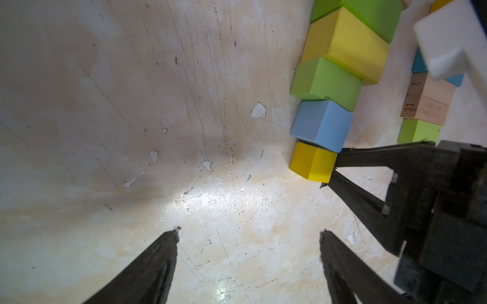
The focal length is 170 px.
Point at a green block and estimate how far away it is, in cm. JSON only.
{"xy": [322, 81], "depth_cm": 12.0}
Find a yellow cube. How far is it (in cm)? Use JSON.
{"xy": [313, 160], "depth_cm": 13.4}
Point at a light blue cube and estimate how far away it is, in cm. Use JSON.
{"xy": [322, 125], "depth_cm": 12.2}
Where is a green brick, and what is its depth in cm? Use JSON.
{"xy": [418, 130], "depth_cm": 20.2}
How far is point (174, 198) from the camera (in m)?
0.120
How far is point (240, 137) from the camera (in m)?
0.130
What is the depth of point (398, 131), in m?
0.212
